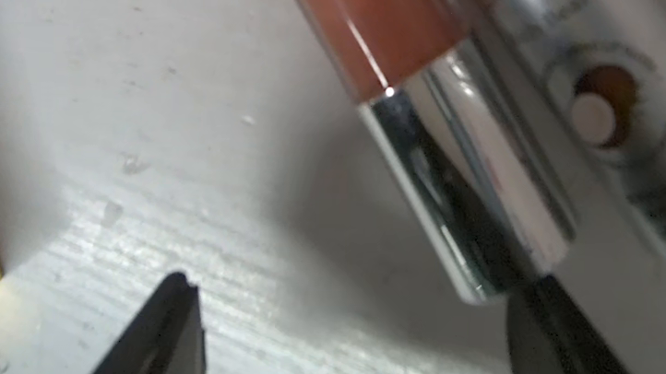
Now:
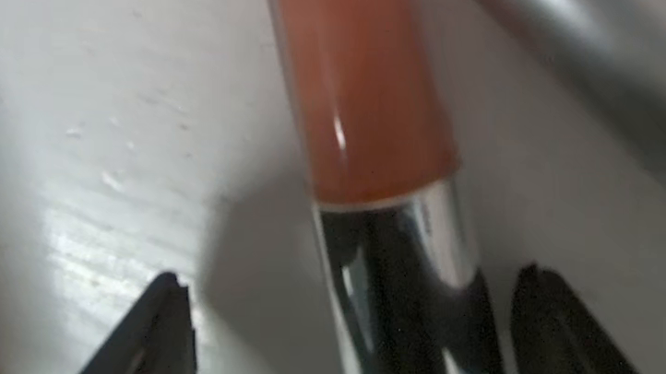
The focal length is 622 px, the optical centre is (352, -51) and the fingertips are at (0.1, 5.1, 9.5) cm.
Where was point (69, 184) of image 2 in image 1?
[45, 63]
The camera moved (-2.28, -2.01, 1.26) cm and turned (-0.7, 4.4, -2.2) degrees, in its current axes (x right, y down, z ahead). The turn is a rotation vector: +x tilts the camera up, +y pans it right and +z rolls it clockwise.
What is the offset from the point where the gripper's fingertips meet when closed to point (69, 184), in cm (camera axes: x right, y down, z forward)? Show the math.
In image 1: (45, 63)
Lens distortion: small
With the camera's turn undone = (45, 63) rotated by (0.7, -4.4, 2.2) degrees = (-20, 47)
Parallax in y = 47 - 184 = -137 px
Pixels from centre = 47 - (-51) = 98 px
Depth = (focal length * move down - pixels from centre * move ahead) / parallax = (622 * (-2.01) - 98 * 1.26) / (-137) = (-1250.22 - 123.48) / (-137) = -1373.7 / (-137) = 10.0 cm
Right of the camera ≈ -4.6 cm
Down from the camera ≈ 3.5 cm
Offset = (right, down, depth) - fingertips = (-4.6, 3.5, 10.0) - (0.1, 5.1, 9.5) = (-4.7, -1.6, 0.5) cm
If I closed now, would that point be between the fingertips? maybe
